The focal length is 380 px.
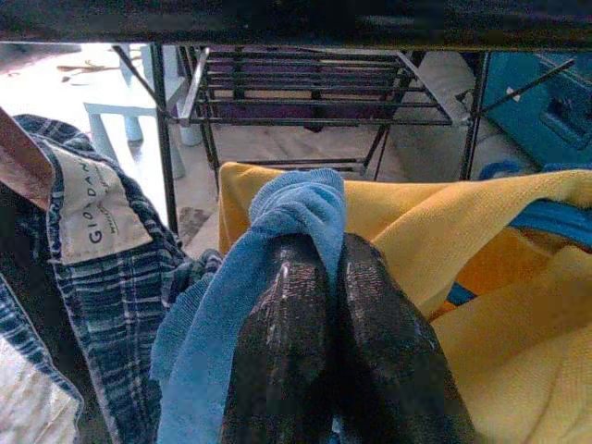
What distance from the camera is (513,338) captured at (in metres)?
0.115

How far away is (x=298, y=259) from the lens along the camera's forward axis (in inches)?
2.85

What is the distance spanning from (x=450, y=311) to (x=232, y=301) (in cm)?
7.1

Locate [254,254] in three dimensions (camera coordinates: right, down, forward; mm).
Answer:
(-10, 8, 88)

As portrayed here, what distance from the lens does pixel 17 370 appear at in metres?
0.755

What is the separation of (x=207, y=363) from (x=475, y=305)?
8.5cm

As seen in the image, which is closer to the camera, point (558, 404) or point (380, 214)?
point (558, 404)

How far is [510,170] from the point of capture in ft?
2.419

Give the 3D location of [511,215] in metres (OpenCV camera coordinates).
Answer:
(0.057, -0.002, 0.100)

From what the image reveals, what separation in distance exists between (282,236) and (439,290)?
2.21 inches

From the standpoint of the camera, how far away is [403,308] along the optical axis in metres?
0.064

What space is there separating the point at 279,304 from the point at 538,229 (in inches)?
3.24

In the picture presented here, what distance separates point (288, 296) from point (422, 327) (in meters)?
0.023

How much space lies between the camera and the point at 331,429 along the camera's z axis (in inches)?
2.65

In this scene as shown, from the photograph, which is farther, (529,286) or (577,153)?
(577,153)

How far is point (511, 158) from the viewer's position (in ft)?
2.484

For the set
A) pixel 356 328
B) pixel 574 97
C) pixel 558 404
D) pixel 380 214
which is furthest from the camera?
pixel 574 97

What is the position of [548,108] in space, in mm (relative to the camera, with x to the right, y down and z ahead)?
(450, -203, 666)

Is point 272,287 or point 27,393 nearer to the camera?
point 272,287

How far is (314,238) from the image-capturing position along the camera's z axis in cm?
7.8

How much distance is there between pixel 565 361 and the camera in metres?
0.101

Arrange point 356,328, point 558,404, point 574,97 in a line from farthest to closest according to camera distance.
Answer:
point 574,97
point 558,404
point 356,328

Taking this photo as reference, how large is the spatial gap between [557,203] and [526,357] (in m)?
0.046
